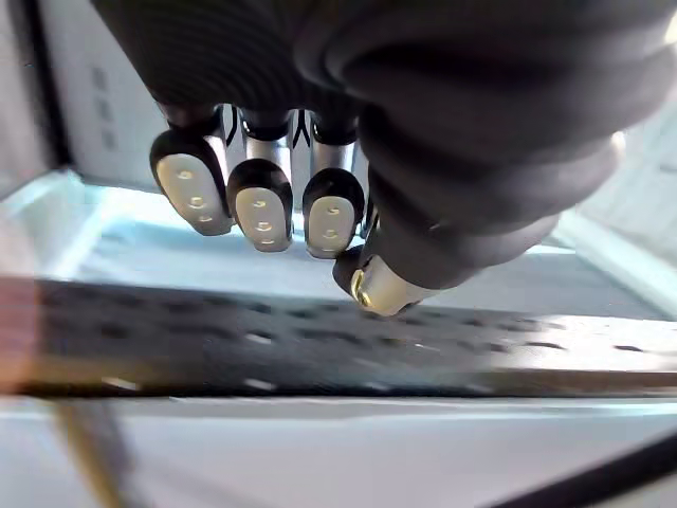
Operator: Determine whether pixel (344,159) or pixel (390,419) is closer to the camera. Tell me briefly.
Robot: Closer: pixel (344,159)
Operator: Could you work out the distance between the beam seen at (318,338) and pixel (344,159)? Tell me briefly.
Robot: My estimate is 7 cm.
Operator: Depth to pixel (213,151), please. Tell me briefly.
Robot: Pixel (213,151) sits about 11 cm away.
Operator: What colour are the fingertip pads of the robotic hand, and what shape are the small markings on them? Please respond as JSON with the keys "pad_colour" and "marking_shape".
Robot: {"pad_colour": "light grey", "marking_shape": "curved"}
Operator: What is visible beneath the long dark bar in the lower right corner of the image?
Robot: A black, cable-like strip is beneath the bar in the lower right corner.
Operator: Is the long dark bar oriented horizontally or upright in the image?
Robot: Roughly horizontally
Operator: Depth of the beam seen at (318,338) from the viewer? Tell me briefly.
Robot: It's roughly 13 cm from the lens.
